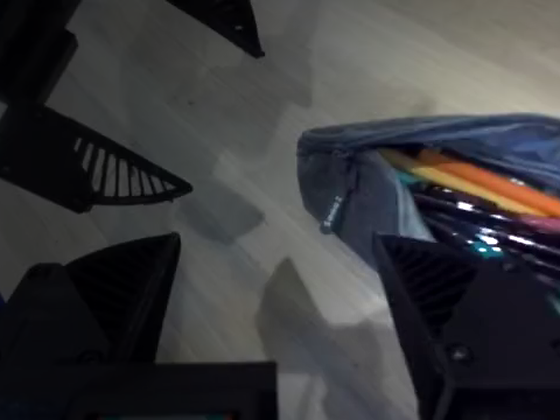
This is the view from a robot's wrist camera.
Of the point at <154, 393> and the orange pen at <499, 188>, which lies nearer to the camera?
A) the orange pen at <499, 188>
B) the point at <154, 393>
B)
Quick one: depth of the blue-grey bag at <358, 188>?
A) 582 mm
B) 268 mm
B)
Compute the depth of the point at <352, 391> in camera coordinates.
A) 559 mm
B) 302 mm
B)
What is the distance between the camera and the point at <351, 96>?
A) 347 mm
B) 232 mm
A)
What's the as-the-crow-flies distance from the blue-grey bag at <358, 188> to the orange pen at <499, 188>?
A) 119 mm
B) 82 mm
B)
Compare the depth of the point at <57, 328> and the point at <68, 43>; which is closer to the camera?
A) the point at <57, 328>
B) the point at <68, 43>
A)
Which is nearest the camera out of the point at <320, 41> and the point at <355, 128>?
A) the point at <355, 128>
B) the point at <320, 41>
A)
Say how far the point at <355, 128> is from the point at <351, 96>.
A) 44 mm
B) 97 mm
B)
